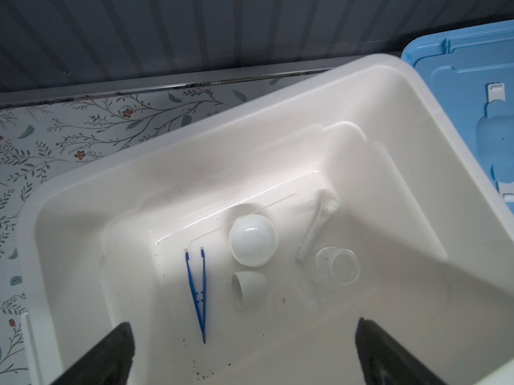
The small white dish at (253, 232) is roughly 2.7 in across.
As the crow flies, the blue tweezers at (194, 293) to the small white dish at (253, 232) is 4.3 in.
As far as I can tell, the white bin is 10.2 in from the camera.
